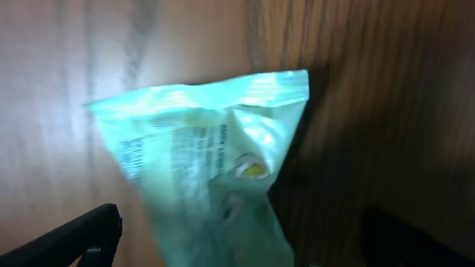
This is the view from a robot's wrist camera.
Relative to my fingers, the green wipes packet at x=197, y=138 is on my left.
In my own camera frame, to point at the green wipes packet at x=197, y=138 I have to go up.
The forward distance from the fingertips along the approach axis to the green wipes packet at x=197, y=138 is 0.9 cm.
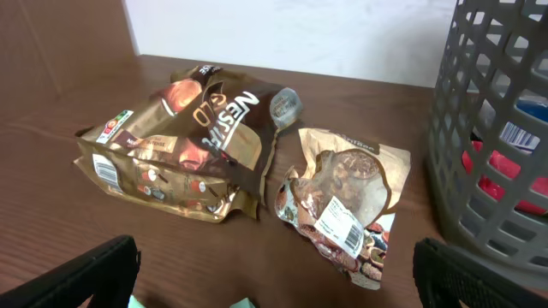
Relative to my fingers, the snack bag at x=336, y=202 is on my right.
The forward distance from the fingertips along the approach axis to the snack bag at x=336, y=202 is 15.7 cm.
